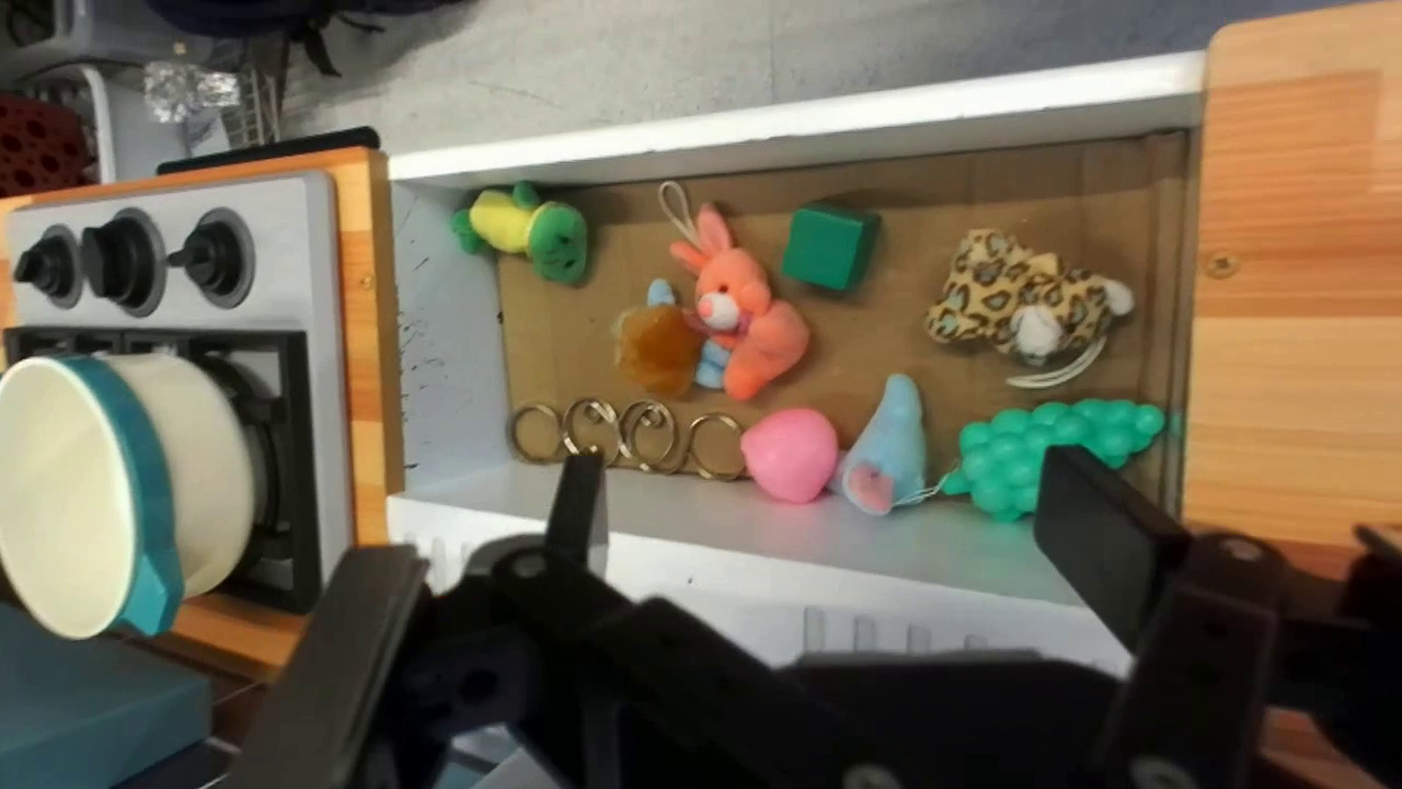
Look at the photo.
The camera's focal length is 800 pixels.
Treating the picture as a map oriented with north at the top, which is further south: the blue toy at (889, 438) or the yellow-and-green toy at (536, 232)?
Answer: the blue toy
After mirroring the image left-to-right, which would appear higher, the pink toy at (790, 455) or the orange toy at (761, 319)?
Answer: the orange toy
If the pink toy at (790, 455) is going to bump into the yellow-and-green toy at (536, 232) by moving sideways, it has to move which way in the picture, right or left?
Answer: left
